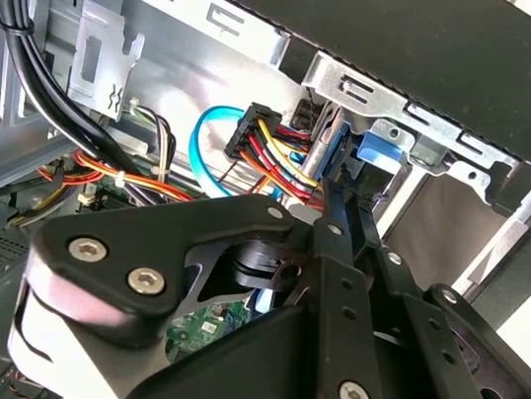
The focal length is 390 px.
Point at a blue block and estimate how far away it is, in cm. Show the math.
Location: (378, 149)
Endpoints: (360, 143), (399, 162)
Apparent span = √((399 - 360)² + (162 - 143)²) = 43 px
Physical span ≈ 1.6 cm
Depth = focal length × physical span / apparent span = 390 × 1.6 / 43 = 14.5 cm
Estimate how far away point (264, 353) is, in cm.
7.4
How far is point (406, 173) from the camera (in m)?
0.16
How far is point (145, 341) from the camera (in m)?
0.07
